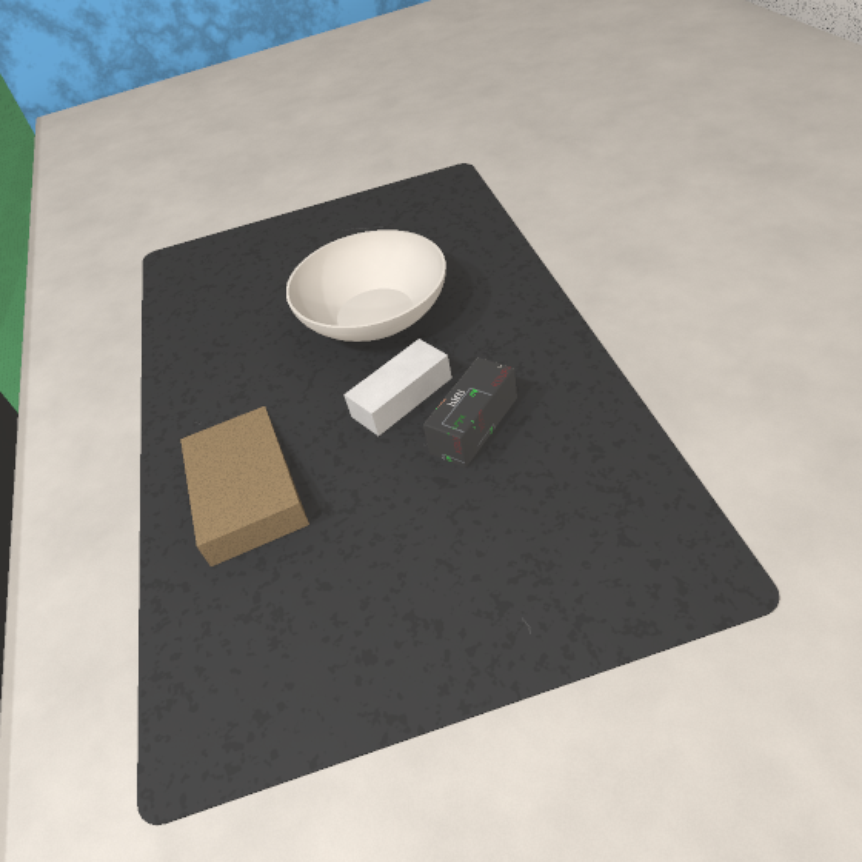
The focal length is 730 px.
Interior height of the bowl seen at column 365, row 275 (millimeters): 32
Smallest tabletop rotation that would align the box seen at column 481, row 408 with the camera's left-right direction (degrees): 57
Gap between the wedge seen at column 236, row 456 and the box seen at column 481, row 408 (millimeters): 79
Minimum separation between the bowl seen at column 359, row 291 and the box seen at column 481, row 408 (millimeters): 58
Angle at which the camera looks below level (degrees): 46
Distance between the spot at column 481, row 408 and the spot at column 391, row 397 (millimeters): 59
